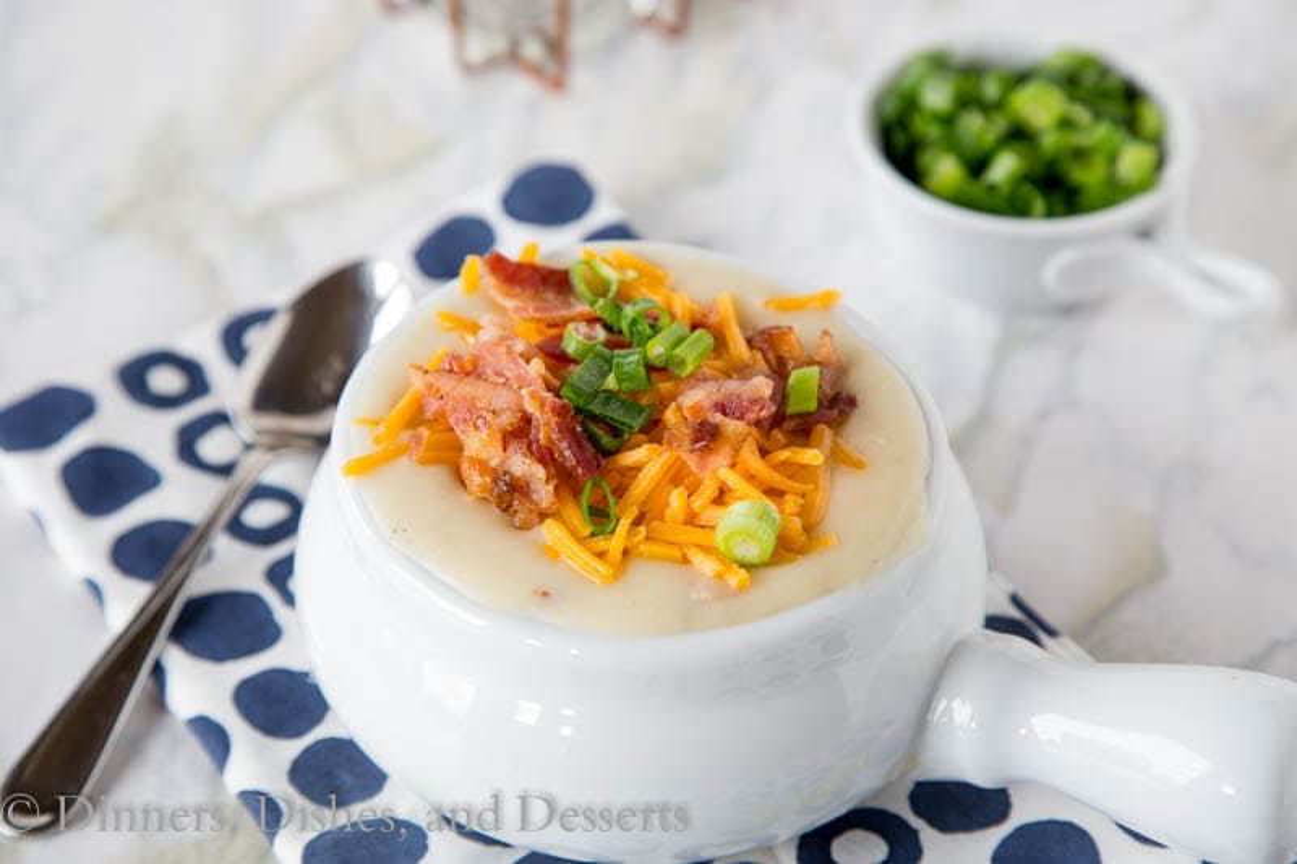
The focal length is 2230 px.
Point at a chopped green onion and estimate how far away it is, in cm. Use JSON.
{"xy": [1020, 132], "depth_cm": 54.7}
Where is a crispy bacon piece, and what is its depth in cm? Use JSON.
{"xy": [508, 425], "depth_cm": 37.1}
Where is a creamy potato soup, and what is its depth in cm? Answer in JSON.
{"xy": [646, 581], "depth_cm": 35.6}
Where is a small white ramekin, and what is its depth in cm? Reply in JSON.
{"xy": [1054, 240], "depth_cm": 51.4}
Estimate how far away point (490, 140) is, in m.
0.609
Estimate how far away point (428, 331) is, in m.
0.402
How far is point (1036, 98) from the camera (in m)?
0.540
